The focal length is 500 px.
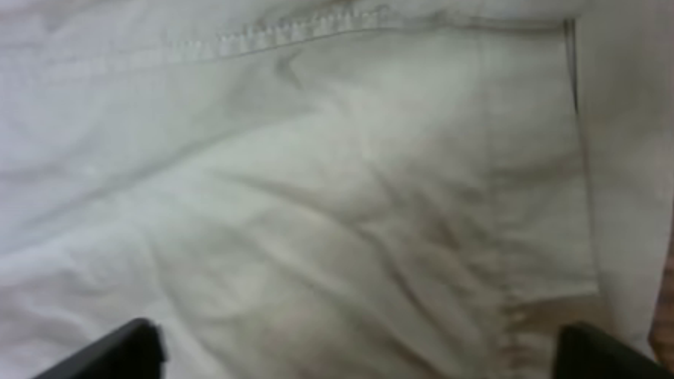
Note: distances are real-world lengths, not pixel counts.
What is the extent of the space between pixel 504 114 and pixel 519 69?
0.054ft

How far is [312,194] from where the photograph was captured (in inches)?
7.67

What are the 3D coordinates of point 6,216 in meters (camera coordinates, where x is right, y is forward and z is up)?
(-0.166, 0.256, -0.014)

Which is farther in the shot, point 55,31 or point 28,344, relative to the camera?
point 28,344

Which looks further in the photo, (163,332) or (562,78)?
(163,332)

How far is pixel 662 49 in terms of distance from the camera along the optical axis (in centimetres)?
15.0

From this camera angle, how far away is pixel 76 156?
0.234 meters

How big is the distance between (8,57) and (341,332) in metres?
0.205

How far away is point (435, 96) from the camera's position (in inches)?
6.86

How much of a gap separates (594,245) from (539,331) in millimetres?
36

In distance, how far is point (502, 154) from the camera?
0.169 metres

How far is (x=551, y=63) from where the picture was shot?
0.530ft

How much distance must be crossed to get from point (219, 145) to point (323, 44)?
6.1cm

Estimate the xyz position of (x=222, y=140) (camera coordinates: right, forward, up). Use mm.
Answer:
(-47, 208, 21)

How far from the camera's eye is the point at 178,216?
0.219 metres

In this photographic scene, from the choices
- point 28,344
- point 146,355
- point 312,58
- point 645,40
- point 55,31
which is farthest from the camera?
point 28,344

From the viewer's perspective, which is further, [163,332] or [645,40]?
[163,332]

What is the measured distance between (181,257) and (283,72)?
0.093 m

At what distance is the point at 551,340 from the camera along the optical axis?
17.4 cm

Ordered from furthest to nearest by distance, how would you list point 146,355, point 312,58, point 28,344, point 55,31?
point 28,344 > point 55,31 > point 312,58 > point 146,355

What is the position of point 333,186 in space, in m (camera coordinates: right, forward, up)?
(-0.001, 0.191, 0.001)

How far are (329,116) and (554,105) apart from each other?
0.265 feet

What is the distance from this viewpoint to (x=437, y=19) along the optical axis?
170 millimetres
